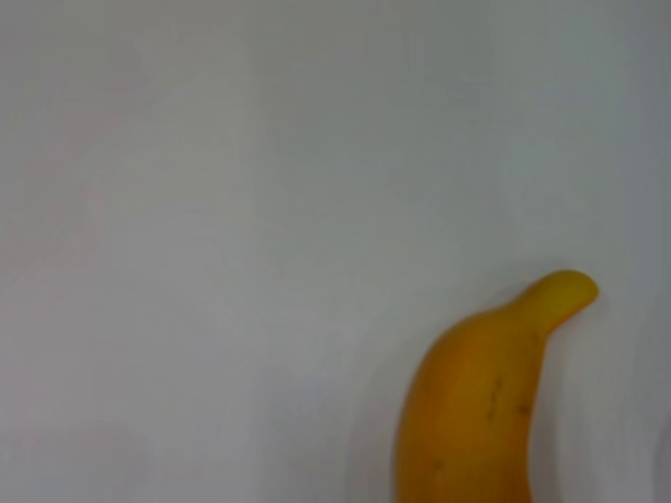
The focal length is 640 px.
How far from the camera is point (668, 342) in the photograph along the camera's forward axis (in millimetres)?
222

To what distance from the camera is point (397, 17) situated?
0.27 m

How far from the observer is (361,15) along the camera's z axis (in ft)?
0.87
